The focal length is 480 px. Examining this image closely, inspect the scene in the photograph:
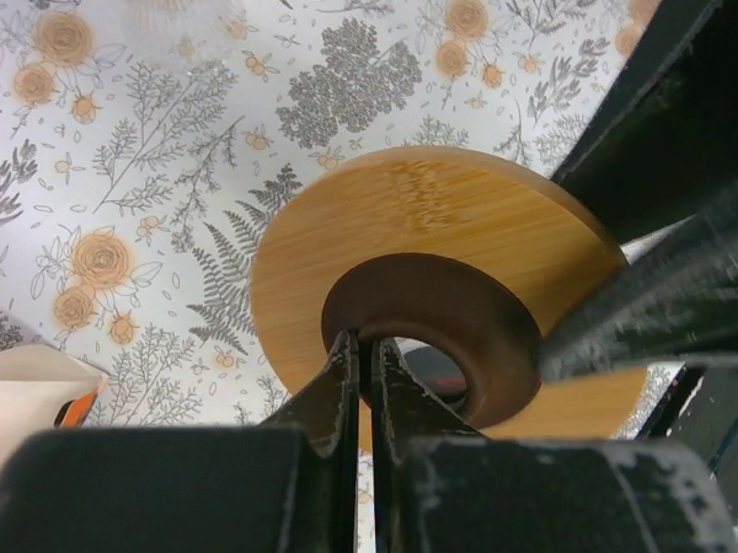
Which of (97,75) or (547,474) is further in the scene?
(97,75)

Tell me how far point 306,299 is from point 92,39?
1.151ft

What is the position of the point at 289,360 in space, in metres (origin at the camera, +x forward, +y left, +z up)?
(0.169, 0.028, -0.029)

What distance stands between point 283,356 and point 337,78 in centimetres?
30.5

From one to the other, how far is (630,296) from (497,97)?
1.209 feet

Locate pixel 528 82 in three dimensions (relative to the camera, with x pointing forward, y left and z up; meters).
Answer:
(0.431, -0.143, 0.174)

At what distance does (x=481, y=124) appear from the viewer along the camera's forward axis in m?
0.423

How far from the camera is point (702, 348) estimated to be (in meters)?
0.112

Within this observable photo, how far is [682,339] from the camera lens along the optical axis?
11.3 cm

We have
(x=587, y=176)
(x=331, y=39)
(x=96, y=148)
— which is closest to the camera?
(x=587, y=176)

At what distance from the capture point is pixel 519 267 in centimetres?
12.6

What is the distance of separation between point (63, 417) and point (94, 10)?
307 mm

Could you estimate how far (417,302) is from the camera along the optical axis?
0.133 metres

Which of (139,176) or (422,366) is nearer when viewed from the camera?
(422,366)

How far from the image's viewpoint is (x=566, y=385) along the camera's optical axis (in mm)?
144

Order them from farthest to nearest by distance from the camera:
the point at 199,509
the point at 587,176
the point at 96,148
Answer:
the point at 96,148
the point at 587,176
the point at 199,509

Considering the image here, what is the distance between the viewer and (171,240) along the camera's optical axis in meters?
0.381

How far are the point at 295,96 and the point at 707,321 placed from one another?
1.172ft

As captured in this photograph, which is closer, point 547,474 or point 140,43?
point 547,474

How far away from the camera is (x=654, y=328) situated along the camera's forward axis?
0.357 feet

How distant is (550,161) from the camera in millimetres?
434

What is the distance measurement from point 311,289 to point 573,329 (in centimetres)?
7.6

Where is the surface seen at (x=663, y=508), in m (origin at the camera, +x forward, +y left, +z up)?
(0.030, -0.019, -0.015)
